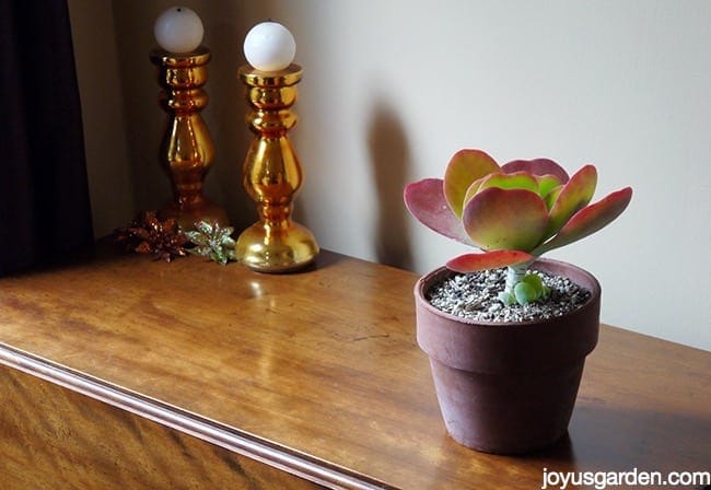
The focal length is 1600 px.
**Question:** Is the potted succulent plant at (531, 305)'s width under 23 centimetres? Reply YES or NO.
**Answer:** YES

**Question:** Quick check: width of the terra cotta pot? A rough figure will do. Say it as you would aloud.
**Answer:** Fifteen centimetres

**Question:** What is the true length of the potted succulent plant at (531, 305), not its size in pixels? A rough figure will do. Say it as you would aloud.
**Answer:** Twenty-six centimetres

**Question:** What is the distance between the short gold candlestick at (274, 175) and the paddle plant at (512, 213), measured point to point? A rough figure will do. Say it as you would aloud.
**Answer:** Fifty-two centimetres

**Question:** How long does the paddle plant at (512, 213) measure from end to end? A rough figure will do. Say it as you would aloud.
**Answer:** Eighteen centimetres

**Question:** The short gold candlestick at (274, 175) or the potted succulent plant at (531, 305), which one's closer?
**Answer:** The potted succulent plant

